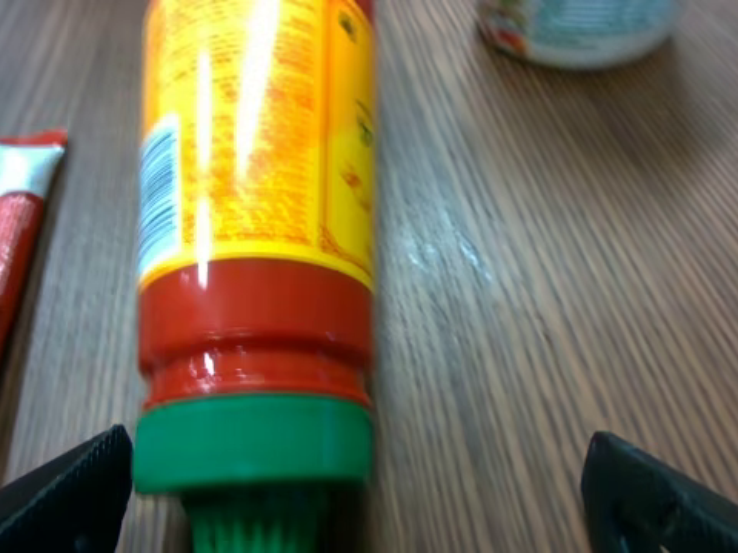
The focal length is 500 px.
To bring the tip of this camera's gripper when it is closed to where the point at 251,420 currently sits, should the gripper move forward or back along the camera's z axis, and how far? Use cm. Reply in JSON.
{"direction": "back", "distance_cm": 2.2}

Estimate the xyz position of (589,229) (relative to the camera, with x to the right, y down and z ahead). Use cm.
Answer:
(5.9, -1.2, 13.3)

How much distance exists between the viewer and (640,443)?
10.4 centimetres

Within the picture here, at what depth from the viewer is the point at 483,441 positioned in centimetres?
10.6

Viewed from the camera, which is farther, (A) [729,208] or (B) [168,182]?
(A) [729,208]

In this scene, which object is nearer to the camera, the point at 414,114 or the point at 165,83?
the point at 165,83

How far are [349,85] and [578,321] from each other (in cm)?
7.6

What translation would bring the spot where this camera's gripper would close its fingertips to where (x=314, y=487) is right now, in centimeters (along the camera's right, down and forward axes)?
(-0.6, -0.2, -1.8)

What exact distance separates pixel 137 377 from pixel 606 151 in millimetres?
144

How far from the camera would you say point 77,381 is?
4.77 inches

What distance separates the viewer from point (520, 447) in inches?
4.13

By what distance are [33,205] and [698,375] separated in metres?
0.183

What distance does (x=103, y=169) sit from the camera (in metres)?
0.161

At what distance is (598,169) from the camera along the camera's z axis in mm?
145

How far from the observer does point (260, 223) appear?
8.4cm

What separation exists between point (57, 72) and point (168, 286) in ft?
0.547

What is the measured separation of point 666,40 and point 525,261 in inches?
4.34

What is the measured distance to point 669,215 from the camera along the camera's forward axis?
134mm

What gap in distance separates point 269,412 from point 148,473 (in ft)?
0.069

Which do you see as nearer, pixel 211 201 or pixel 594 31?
pixel 211 201

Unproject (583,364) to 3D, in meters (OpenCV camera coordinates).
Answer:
(0.049, 0.020, 0.114)

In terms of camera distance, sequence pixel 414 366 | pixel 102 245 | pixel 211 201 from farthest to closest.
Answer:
pixel 102 245 → pixel 414 366 → pixel 211 201

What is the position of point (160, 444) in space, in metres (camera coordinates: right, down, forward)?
(-0.032, 0.025, 0.074)

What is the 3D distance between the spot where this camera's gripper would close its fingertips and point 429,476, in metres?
0.018

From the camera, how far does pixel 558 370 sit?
0.113 meters

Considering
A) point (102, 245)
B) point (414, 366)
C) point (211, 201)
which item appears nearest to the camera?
point (211, 201)

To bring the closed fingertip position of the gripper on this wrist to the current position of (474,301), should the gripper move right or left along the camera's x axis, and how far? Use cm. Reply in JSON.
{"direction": "right", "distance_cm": 2.8}
